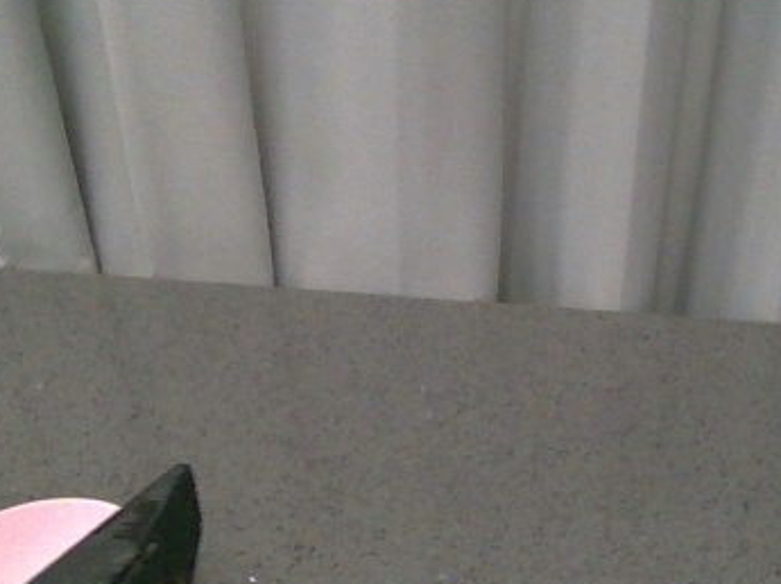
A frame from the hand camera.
Query: Say whether I should move up or down, in my camera's view, to point at the plate @ (7, 546). Reply in plain English.
Result: Down, in the camera frame.
Query: Would the hand remain short of the plate @ (7, 546) following a 400 mm forward move along its axis? True or false?
Result: false
Query: Checking alignment with the plate @ (7, 546): does the arm go left or right? Reply in plain English.
Result: Left, as far as I can tell.
